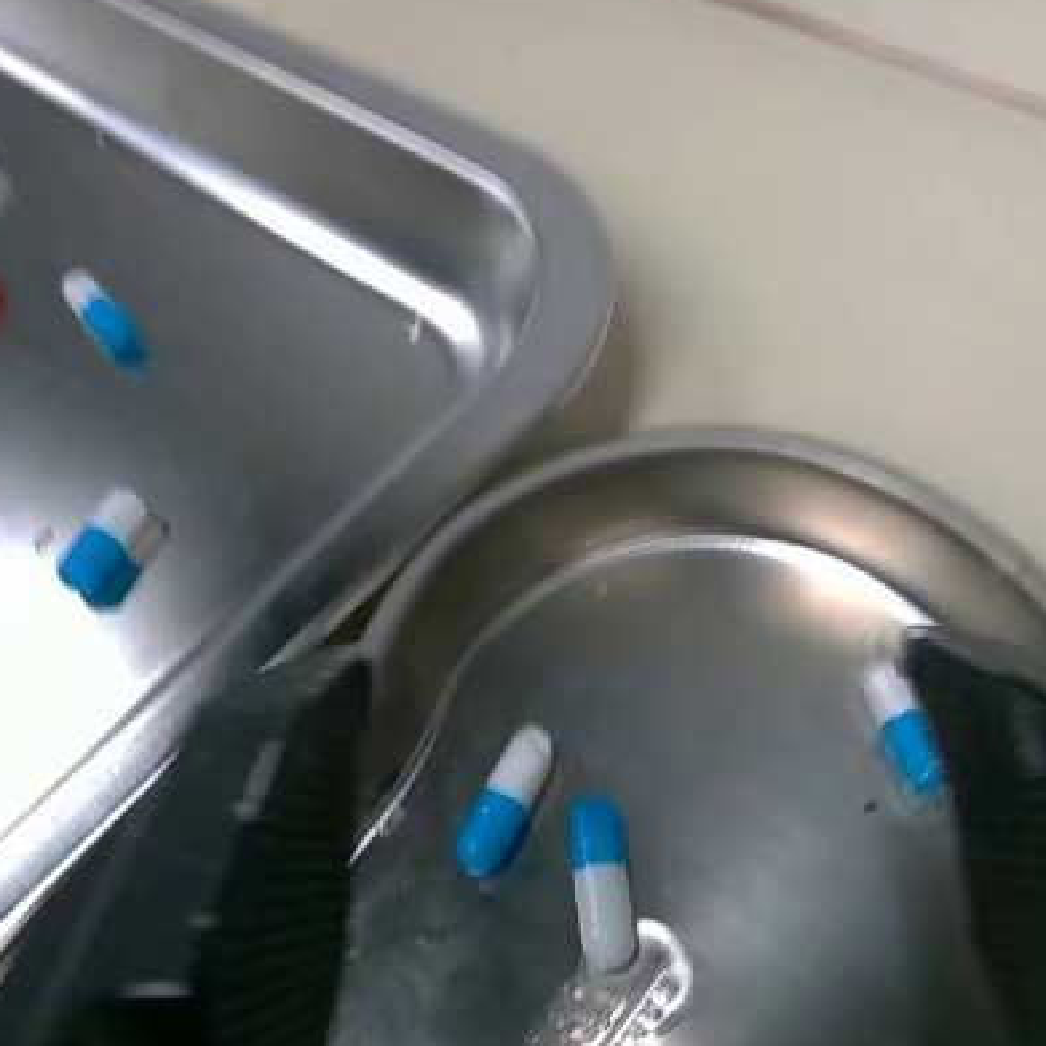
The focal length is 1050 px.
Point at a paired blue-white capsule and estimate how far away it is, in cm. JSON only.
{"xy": [105, 560], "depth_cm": 17.9}
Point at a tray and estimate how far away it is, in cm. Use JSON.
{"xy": [362, 282], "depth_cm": 21.1}
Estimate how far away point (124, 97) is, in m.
0.25
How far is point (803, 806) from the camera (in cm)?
14.5
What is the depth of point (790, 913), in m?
0.14
